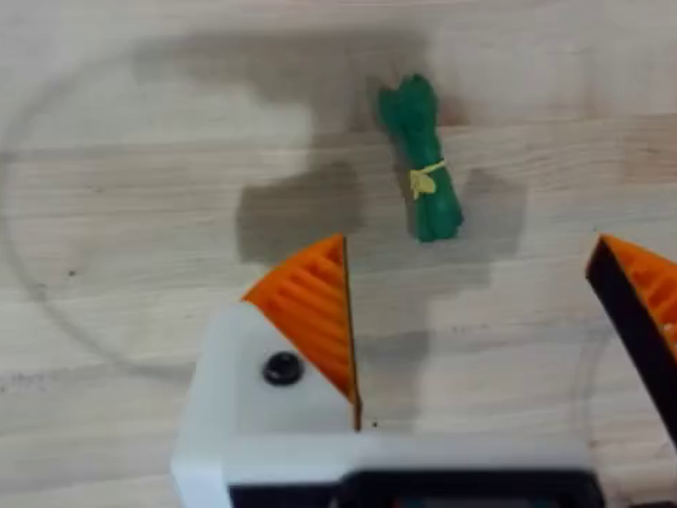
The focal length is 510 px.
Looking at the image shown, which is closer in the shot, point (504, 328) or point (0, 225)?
point (0, 225)

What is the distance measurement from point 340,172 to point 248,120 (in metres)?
0.064

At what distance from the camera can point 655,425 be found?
1.263ft

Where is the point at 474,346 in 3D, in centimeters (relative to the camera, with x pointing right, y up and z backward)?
(9.5, -6.4, -35.5)

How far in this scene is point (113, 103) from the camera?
0.306m

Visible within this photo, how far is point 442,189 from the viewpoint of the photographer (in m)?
0.310

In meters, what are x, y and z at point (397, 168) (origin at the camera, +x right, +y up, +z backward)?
(0.038, 0.055, -0.329)

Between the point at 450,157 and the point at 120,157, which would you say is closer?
the point at 120,157

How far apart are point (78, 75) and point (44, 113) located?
1.16 inches

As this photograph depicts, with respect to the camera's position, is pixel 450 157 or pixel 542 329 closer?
pixel 450 157

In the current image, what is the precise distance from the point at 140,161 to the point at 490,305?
244mm

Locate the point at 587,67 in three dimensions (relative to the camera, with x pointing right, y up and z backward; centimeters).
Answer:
(16.3, 12.2, -33.3)

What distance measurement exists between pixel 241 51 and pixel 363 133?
87 millimetres

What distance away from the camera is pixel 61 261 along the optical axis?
0.315m

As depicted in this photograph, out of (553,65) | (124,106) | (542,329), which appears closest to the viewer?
(124,106)

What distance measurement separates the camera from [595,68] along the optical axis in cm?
33.4

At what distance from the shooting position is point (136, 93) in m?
0.306

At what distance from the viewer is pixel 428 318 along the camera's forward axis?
34.8 cm

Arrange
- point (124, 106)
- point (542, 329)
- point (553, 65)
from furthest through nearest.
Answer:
point (542, 329)
point (553, 65)
point (124, 106)

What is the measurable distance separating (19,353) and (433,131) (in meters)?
0.289

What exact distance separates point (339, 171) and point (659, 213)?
0.226 metres

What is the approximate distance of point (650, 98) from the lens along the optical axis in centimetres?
34.0

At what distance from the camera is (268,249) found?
0.328 metres
